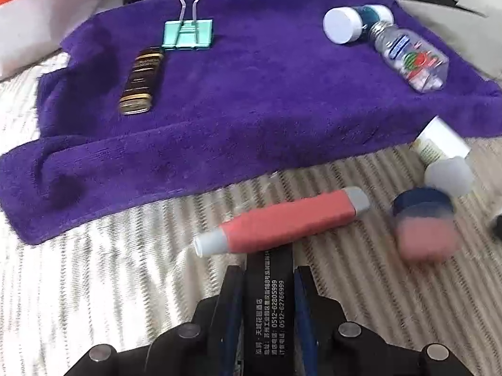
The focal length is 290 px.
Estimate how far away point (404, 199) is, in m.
0.139
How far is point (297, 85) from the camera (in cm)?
20.0
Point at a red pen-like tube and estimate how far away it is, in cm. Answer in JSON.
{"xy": [281, 222], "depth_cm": 12.2}
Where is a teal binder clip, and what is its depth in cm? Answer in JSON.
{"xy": [189, 32], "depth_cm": 21.3}
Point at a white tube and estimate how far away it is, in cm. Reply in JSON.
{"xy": [440, 142], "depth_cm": 15.2}
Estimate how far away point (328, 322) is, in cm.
8.2
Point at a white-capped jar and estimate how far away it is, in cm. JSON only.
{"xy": [350, 22], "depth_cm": 21.9}
